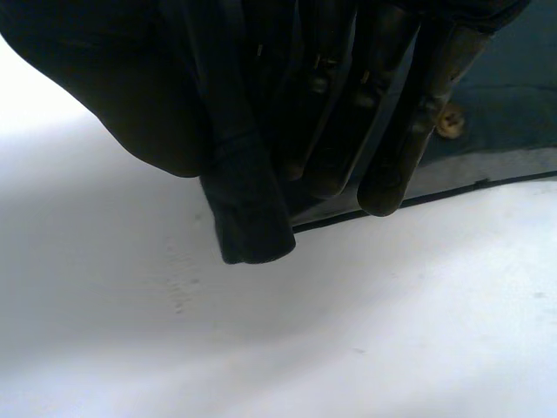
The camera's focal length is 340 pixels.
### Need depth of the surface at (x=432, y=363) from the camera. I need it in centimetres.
I'd say 16.5 centimetres.

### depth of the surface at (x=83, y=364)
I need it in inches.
It's roughly 5.3 inches from the lens.

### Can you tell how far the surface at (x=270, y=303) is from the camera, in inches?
5.9 inches from the camera.

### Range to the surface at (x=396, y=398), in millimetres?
Its depth is about 157 millimetres.

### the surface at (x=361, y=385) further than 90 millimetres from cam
Yes

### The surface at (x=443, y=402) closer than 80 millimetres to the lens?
No

